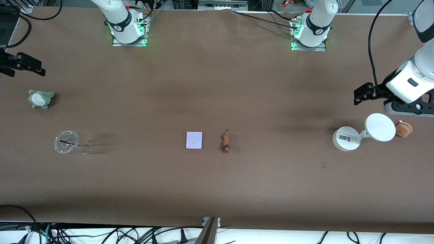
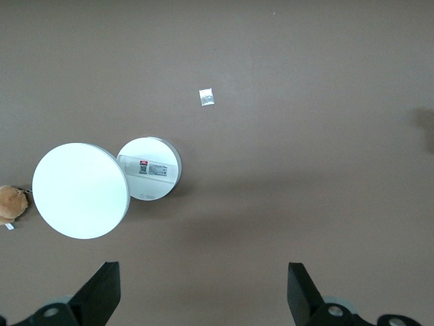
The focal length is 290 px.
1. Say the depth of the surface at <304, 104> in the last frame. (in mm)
approx. 533 millimetres
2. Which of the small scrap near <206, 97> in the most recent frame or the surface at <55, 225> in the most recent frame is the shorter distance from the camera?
the surface at <55, 225> in the most recent frame
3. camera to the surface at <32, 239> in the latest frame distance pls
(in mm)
approx. 587 millimetres
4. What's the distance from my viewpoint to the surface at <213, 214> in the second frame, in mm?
approx. 566 millimetres
